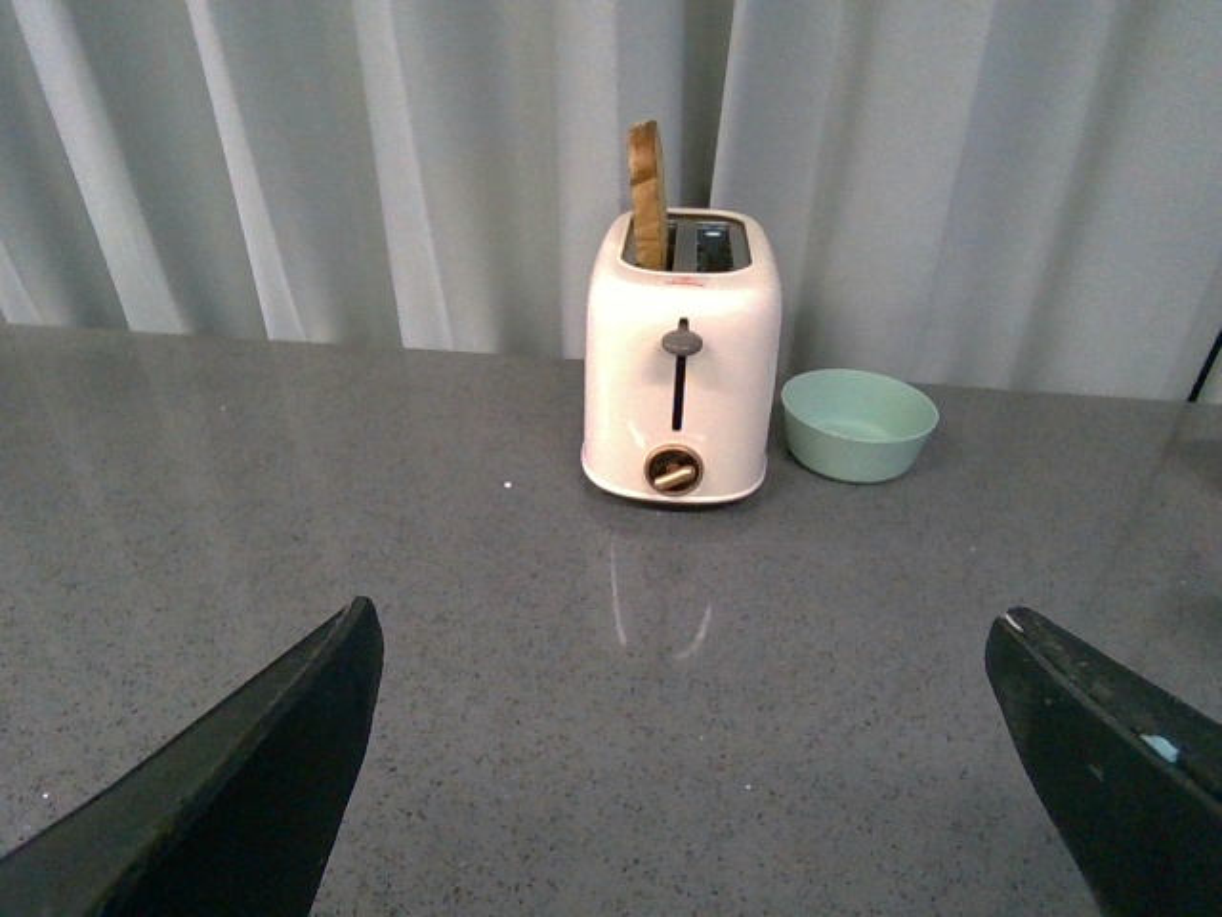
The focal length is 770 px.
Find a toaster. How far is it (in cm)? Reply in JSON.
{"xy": [684, 335], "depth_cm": 45.0}
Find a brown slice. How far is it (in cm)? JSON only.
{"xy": [646, 170], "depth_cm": 49.9}
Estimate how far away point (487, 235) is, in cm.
72.8
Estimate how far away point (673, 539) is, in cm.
52.2
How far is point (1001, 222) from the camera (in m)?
0.668
